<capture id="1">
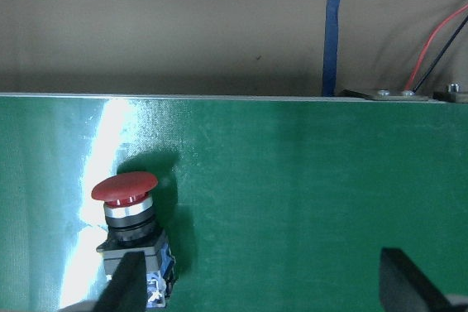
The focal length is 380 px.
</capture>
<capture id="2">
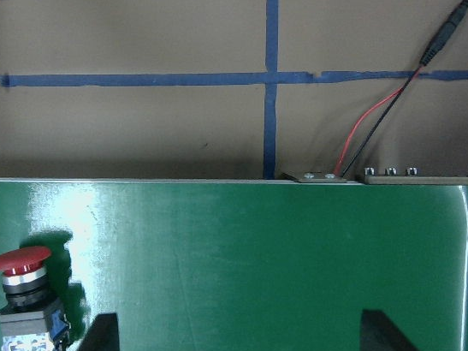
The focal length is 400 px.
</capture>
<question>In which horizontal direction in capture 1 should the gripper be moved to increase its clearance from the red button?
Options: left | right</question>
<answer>right</answer>
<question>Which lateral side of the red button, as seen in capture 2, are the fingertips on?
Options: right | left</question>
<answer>right</answer>
